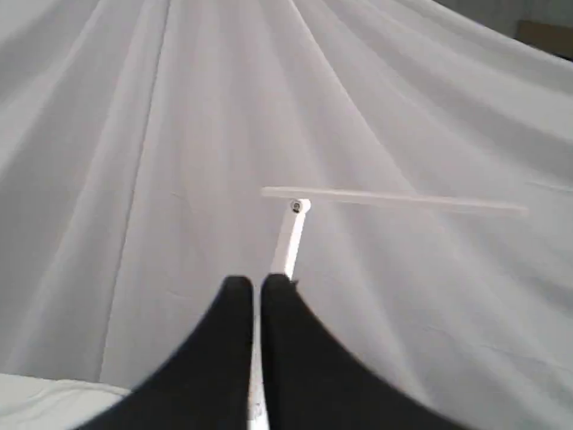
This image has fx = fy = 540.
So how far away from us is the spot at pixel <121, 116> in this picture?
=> 4.2 feet
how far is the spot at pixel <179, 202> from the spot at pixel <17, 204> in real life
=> 1.3 feet
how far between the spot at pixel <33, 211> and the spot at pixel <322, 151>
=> 2.4 feet
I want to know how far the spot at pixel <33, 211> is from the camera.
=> 4.3 feet
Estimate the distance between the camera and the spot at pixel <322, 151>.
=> 4.3 feet
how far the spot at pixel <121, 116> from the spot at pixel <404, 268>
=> 2.6 feet
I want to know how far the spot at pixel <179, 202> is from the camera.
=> 4.3 feet
